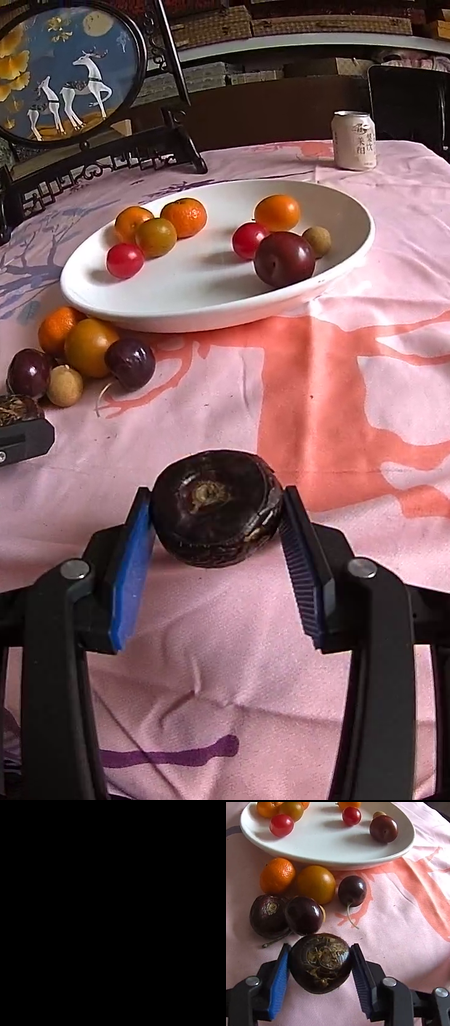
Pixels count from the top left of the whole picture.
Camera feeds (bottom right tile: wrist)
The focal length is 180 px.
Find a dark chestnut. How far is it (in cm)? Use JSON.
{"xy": [319, 962], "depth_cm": 10.1}
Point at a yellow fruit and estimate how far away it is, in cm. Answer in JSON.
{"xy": [316, 884], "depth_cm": 15.4}
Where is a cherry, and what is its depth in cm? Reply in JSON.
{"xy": [351, 890], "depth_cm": 15.6}
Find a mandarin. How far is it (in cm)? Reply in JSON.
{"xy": [277, 876], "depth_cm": 15.4}
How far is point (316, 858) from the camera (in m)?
0.160
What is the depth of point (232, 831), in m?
0.239
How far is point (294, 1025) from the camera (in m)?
0.107
